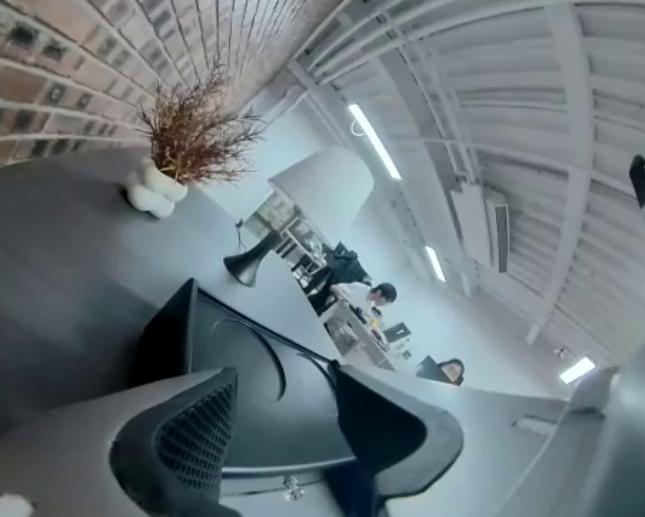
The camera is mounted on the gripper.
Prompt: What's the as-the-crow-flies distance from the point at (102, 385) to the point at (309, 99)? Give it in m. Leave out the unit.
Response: 3.55

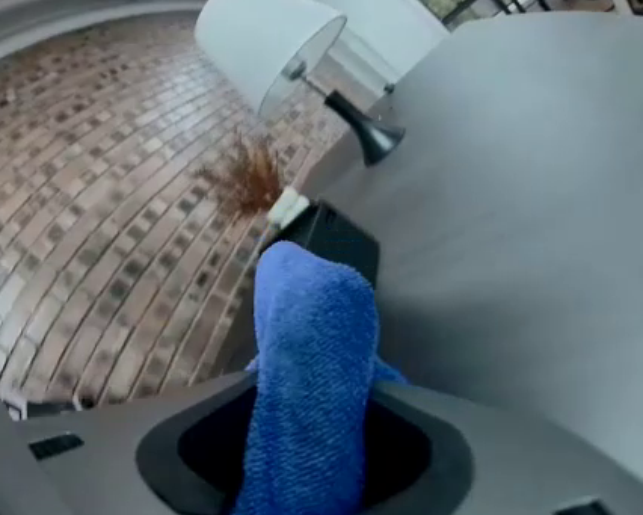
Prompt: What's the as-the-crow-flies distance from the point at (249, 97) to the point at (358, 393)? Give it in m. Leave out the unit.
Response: 0.39

